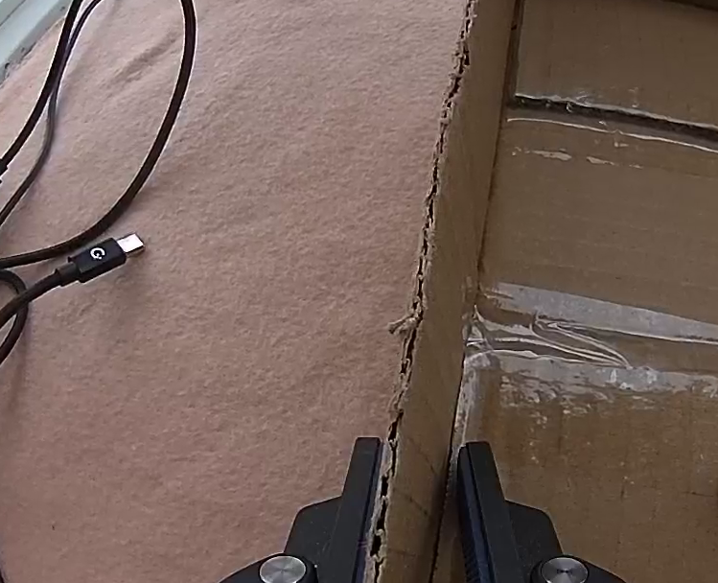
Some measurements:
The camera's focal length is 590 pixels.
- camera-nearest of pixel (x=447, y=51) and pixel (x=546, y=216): pixel (x=546, y=216)
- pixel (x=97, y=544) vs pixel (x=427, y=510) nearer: pixel (x=427, y=510)
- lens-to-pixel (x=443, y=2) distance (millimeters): 222
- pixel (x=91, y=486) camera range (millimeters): 150
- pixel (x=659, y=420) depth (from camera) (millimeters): 129
